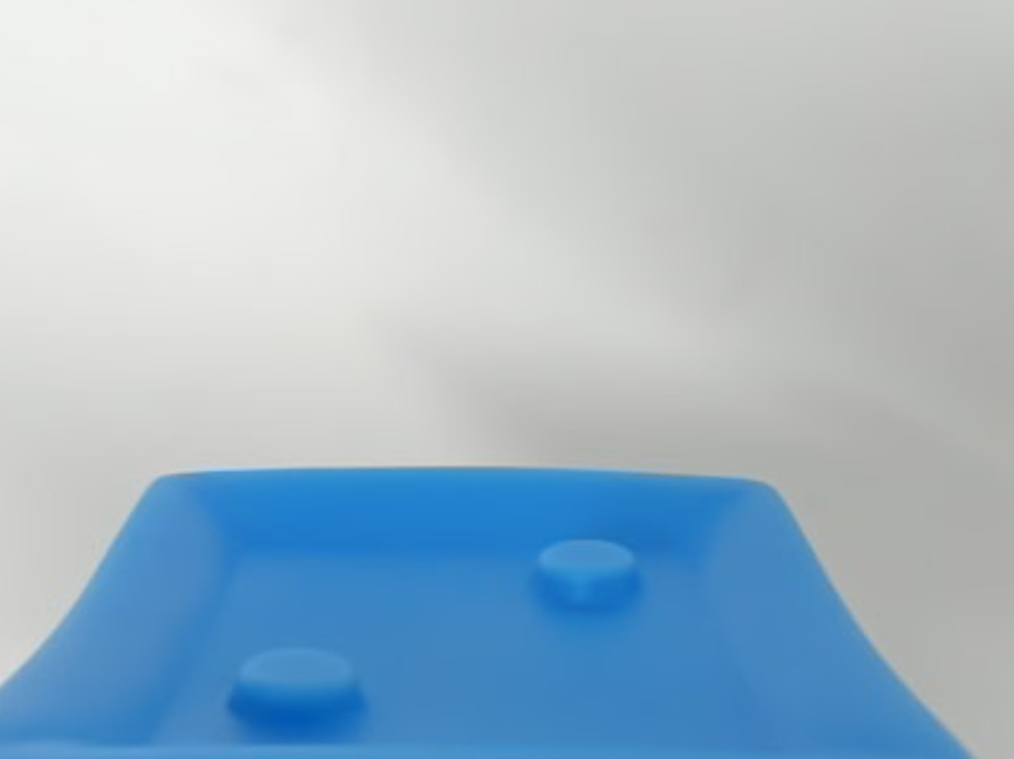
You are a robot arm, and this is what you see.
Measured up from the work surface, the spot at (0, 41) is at 0.0 centimetres.
